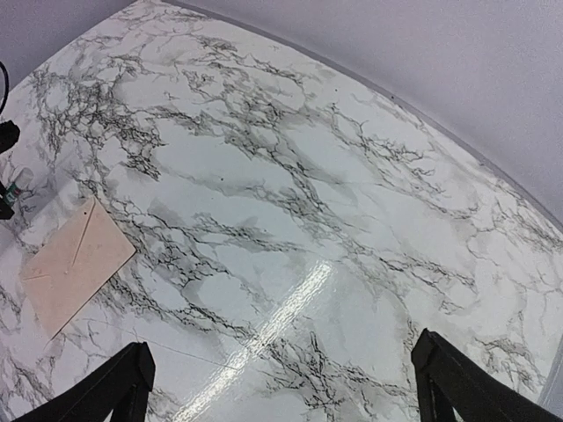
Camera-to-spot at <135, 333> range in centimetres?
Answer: I'd estimate 27.8 cm.
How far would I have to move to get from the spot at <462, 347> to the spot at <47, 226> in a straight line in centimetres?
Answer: Estimated: 53.5 cm.
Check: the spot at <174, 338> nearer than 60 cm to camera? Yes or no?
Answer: yes
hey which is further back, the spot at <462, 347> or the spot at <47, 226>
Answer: The spot at <47, 226>, it's more distant.
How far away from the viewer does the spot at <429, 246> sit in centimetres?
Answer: The spot at <429, 246> sits about 31.7 cm away.
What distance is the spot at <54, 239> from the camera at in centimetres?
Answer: I'd estimate 32.4 cm.
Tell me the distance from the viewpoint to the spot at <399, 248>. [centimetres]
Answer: Depth: 31.7 cm.
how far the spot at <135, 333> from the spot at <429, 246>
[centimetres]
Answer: Estimated: 33.9 cm.
